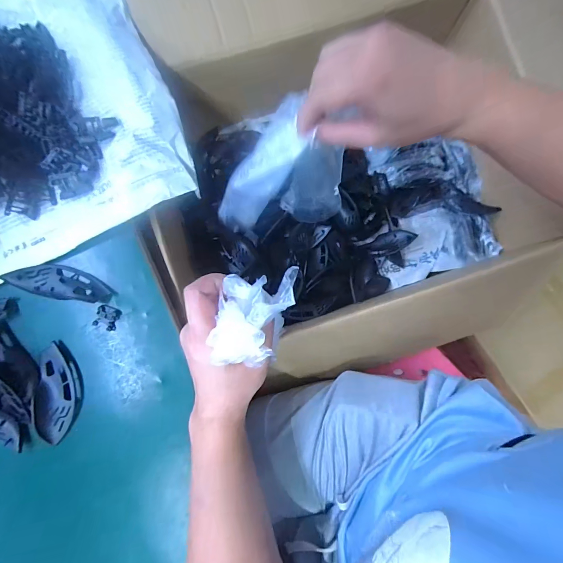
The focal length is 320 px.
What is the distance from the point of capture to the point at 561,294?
59.5 centimetres

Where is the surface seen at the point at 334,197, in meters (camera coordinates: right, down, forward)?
(0.064, -0.103, 0.386)

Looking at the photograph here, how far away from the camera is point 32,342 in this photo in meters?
0.336

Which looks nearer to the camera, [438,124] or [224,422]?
[438,124]

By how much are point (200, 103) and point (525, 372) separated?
76.2 centimetres

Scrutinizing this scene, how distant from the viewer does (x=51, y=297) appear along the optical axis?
33.6cm

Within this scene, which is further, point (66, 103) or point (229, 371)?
point (66, 103)

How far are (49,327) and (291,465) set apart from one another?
0.320 meters

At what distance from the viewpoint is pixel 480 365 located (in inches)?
25.82

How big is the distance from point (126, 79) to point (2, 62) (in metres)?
0.130

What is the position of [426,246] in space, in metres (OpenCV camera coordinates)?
(0.246, -0.060, 0.536)

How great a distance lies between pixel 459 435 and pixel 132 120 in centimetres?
50.9

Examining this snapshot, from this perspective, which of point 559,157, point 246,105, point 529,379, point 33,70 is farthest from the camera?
point 529,379

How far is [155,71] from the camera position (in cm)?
36.5

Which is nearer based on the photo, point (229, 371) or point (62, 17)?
point (229, 371)

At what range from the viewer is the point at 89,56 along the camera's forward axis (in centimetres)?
35.2

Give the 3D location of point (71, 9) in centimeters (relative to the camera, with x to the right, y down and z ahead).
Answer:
(-24.0, -31.0, 36.0)

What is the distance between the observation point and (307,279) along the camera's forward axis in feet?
1.602

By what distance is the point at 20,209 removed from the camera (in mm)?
345

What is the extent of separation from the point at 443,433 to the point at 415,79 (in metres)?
0.357

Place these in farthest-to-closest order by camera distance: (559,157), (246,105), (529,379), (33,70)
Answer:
(529,379)
(246,105)
(33,70)
(559,157)

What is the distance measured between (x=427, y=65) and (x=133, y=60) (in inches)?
12.43

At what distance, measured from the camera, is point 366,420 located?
0.386 m
